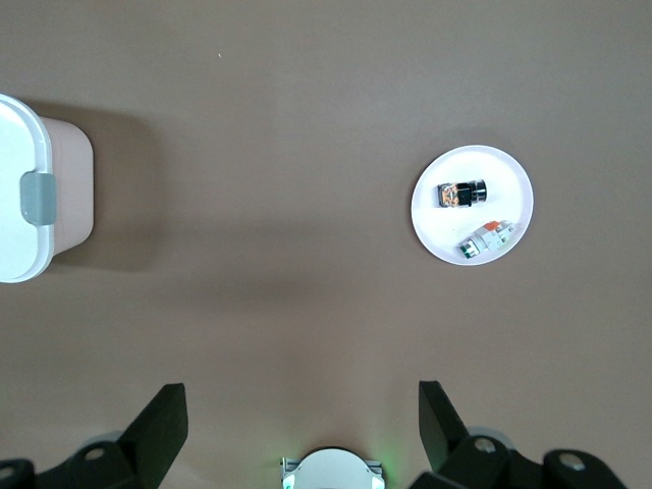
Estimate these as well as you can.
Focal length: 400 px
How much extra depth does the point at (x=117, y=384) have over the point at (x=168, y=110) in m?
Approximately 0.108 metres.
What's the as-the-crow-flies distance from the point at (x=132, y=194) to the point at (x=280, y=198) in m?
Approximately 0.241 metres.
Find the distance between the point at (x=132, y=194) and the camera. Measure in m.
Approximately 0.635 metres.
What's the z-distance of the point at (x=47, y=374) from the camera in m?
Approximately 0.713 metres.
